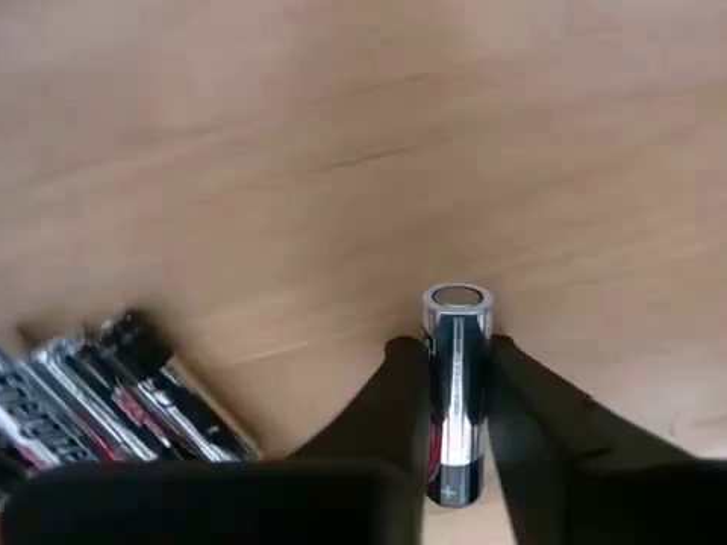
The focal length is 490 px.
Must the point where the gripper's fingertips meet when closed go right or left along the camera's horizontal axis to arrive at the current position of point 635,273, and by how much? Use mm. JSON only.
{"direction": "right", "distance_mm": 23}

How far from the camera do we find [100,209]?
0.251 ft

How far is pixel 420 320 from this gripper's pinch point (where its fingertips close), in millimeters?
31

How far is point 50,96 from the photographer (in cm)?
7.0

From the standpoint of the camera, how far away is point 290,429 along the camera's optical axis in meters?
0.09

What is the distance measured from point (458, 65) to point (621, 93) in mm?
23

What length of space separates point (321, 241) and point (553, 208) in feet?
0.12

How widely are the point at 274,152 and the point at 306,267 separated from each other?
18 mm

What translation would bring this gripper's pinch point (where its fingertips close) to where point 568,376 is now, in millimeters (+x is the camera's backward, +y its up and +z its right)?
(25, 2, 16)

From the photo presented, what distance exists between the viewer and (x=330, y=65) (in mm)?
66

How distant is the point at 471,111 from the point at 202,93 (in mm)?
37

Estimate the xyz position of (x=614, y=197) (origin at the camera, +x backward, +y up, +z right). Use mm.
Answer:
(-70, 11, 37)

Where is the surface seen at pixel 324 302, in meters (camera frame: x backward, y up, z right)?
(-0.080, -0.005, -0.006)

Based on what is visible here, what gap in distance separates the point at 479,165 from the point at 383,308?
0.089 ft

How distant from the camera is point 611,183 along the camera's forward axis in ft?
0.23

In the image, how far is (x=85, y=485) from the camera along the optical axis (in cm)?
3.7

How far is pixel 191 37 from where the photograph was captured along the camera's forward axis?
6.6 centimetres

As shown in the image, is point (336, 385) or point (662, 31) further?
point (336, 385)

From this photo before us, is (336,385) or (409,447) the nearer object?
(409,447)

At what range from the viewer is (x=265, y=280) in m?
0.08

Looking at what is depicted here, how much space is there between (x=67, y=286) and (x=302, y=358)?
0.127ft

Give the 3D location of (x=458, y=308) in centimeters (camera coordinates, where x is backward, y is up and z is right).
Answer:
(-7.9, -0.6, 1.6)

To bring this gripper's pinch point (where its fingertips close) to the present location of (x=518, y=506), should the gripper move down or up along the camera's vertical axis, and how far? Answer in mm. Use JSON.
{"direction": "down", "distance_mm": 18}

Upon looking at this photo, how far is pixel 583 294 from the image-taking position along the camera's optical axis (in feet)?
0.25
